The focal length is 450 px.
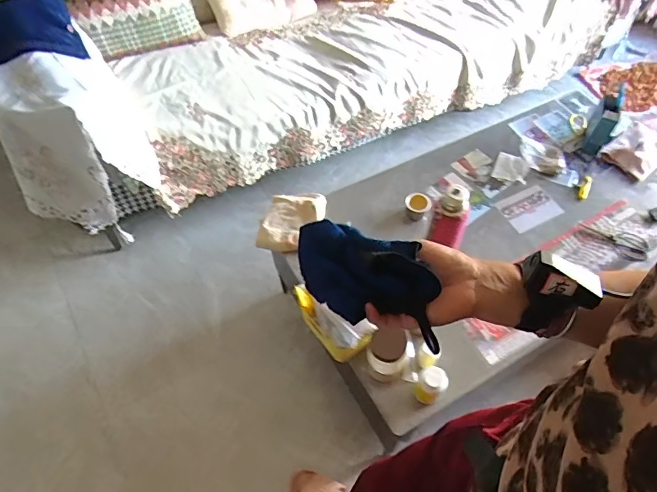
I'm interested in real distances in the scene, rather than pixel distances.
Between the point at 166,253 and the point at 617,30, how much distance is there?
222.3 centimetres

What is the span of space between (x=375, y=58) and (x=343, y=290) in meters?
1.579

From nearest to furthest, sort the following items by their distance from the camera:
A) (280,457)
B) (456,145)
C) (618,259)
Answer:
1. (618,259)
2. (280,457)
3. (456,145)

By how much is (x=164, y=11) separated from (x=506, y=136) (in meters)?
1.323

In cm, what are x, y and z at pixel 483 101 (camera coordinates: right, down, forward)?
(73.2, -67.2, 208.9)

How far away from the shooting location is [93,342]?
154.7 cm

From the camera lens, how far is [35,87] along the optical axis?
133.0 centimetres

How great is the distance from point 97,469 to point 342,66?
1604mm

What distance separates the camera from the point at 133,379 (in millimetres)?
1498

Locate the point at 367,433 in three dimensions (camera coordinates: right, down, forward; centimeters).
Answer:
(12.1, 58.3, 133.8)

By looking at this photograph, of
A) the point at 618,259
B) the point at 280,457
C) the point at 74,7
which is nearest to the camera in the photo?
the point at 618,259

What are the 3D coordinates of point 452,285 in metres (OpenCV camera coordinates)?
(0.118, 0.038, 0.412)

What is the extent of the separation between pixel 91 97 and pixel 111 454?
1.047m

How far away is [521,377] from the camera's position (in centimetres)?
128.6

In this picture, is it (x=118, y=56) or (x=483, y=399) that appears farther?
(x=118, y=56)

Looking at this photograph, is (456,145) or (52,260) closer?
(456,145)

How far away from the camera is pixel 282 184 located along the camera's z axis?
197.1 centimetres

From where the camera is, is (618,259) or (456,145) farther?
(456,145)

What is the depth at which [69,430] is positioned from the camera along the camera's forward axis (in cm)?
140.2

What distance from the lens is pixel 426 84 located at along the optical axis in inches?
73.44

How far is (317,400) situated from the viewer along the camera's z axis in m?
1.427

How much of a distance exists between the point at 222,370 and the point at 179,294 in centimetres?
35.5

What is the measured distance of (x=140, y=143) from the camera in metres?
1.511
